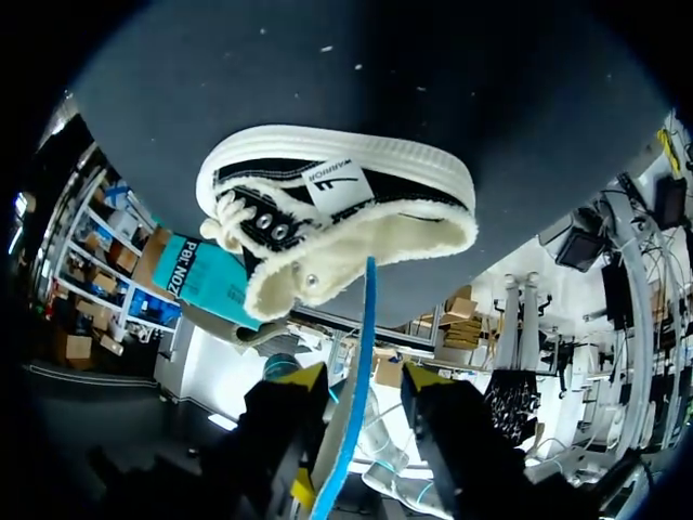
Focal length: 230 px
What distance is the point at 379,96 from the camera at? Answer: 108mm
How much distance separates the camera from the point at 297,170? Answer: 136mm
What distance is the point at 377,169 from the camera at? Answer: 130mm
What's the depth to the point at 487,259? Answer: 242mm
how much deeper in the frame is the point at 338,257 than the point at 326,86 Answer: 84mm
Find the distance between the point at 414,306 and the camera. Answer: 476mm
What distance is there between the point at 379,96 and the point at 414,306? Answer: 420mm
